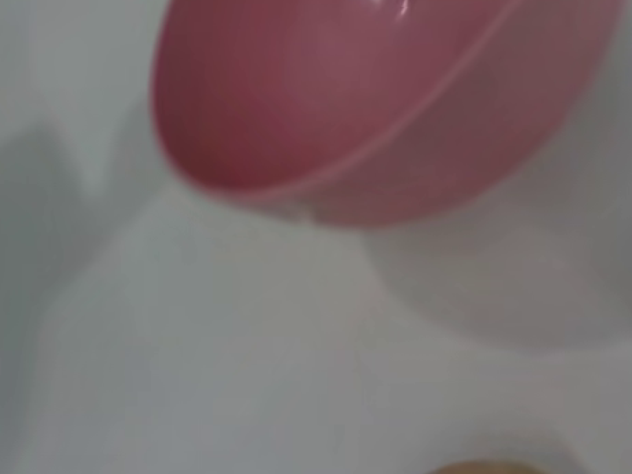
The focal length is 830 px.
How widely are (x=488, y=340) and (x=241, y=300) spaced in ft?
0.32

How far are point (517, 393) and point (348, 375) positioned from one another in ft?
0.18

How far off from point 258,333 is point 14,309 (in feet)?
0.41

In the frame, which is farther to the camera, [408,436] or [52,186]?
[52,186]

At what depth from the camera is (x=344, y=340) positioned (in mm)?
286

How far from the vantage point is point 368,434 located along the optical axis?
263 millimetres

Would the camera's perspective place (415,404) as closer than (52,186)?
Yes

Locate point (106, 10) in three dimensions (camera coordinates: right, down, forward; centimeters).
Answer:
(-11.7, -12.7, 46.6)

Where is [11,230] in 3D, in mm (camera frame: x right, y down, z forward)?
(-143, -3, 394)

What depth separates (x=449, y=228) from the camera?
0.29 m

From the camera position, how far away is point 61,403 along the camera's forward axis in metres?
0.32

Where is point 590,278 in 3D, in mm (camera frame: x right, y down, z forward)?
(86, 13, 263)

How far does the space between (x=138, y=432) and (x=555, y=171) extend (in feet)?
0.57

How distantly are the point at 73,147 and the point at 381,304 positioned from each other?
0.648 ft

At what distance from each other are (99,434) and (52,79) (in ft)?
0.73

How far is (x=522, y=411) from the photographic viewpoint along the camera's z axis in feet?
0.81

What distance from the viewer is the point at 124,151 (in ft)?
1.28

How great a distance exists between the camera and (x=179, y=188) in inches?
14.27

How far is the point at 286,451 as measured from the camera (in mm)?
272

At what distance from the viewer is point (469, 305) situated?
0.27 metres
